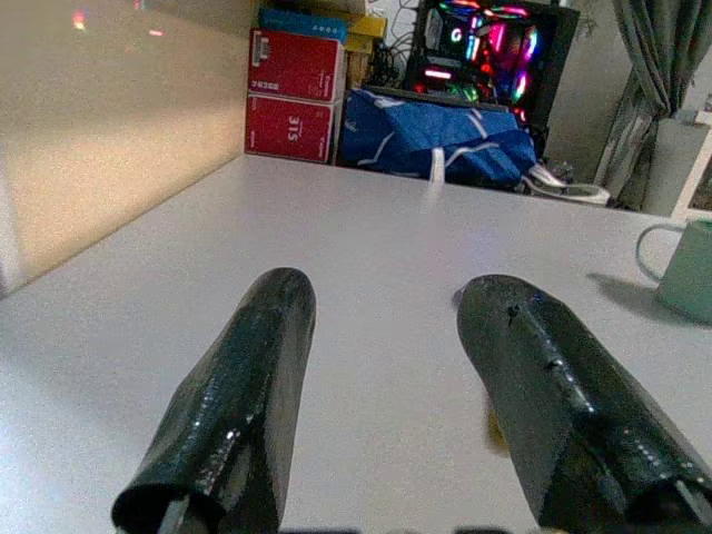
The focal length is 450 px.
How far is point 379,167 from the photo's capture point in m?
0.840

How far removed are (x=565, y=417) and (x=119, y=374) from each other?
227mm

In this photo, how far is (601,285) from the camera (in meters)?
0.439

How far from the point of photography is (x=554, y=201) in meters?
0.786

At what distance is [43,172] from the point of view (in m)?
0.321

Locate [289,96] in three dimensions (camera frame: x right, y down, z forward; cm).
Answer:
(-12.3, -29.8, 81.2)

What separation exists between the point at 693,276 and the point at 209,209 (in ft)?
1.556

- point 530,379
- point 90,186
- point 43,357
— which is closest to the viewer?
point 530,379

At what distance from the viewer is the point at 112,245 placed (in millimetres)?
361

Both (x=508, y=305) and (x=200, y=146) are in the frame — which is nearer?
(x=508, y=305)

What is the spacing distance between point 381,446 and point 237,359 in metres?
0.159

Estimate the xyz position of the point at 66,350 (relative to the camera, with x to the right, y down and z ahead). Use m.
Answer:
(-0.156, 0.048, 0.240)

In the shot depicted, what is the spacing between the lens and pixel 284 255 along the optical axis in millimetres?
400

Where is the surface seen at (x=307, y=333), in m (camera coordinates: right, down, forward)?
(-0.011, 0.015, 0.097)

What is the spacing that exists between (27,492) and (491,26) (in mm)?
1390

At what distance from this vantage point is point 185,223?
0.439 metres

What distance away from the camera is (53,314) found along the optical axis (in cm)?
26.7

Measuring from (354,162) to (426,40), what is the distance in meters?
0.632

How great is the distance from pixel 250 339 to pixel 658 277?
51.9 centimetres

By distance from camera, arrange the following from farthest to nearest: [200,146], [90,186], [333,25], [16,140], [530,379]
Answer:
1. [333,25]
2. [200,146]
3. [90,186]
4. [16,140]
5. [530,379]

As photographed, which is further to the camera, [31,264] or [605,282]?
[605,282]

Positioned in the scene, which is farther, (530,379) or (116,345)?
(116,345)

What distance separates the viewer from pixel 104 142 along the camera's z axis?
395 mm
